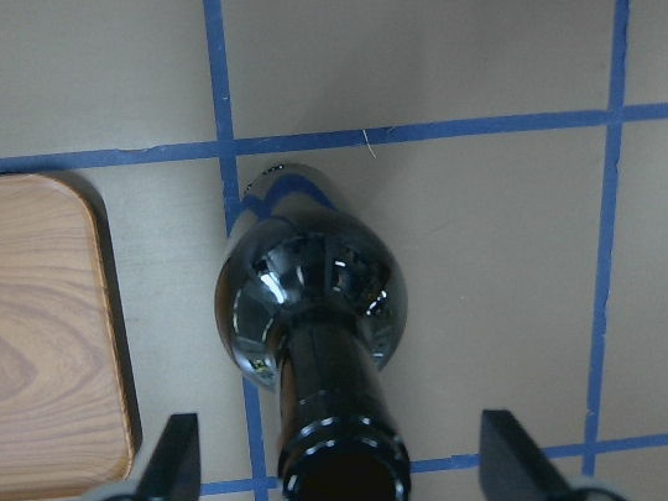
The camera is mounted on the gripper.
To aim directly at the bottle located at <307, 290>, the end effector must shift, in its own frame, up.
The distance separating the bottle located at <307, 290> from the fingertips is 1.9 inches.
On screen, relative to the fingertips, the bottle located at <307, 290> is higher.
